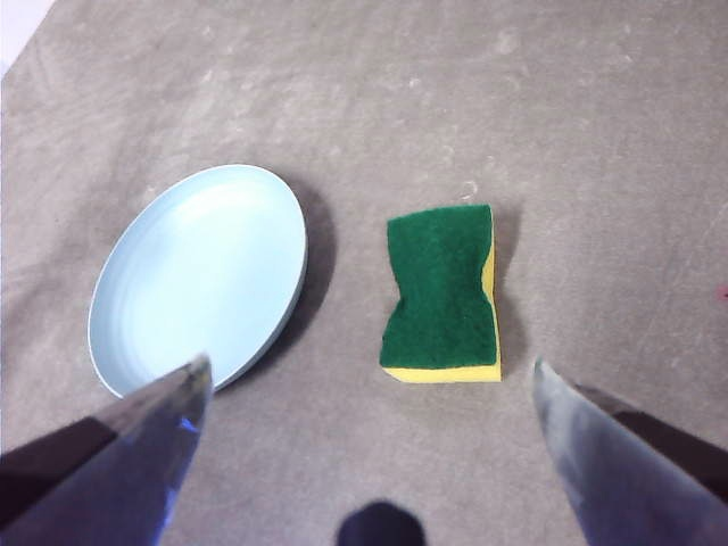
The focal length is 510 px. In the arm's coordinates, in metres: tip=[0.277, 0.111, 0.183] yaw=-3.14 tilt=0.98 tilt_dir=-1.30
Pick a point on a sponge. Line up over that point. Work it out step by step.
Sponge: pixel (443, 291)
Going straight down, the gripper lands at: (489, 485)
Gap right in the picture ≈ -0.009 m
Gap up in the picture ≈ 0.099 m
Picture right, in the arm's axes = (cos(yaw), sin(yaw)) = (cos(-3.14), sin(-3.14)) = (-1.000, -0.002)
Picture up, in the arm's axes = (-sin(yaw), cos(yaw)) = (0.002, -1.000)
Move = gap right · picture right + gap up · picture up = -0.009 · (-1.000, -0.002) + 0.099 · (0.002, -1.000) = (0.009, -0.099) m
Goal = tip + move = (0.277, 0.111) + (0.009, -0.099) = (0.286, 0.012) m
Distance to move = √(0.009² + (-0.099)²) = 0.099 m
Already lined up (within 0.02 m)? 0.099 ≥ 0.02, so no
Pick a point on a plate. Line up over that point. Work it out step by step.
Plate: pixel (199, 274)
Going straight down, the gripper lands at: (489, 485)
Gap right in the picture ≈ -0.214 m
Gap up in the picture ≈ 0.170 m
Picture right, in the arm's axes = (cos(yaw), sin(yaw)) = (cos(-3.14), sin(-3.14)) = (-1.000, -0.002)
Picture up, in the arm's axes = (-sin(yaw), cos(yaw)) = (0.002, -1.000)
Move = gap right · picture right + gap up · picture up = -0.214 · (-1.000, -0.002) + 0.170 · (0.002, -1.000) = (0.214, -0.170) m
Goal = tip + move = (0.277, 0.111) + (0.214, -0.170) = (0.491, -0.059) m
Distance to move = √(0.214² + (-0.170)²) = 0.273 m
Already lined up (within 0.02 m)? 0.273 ≥ 0.02, so no
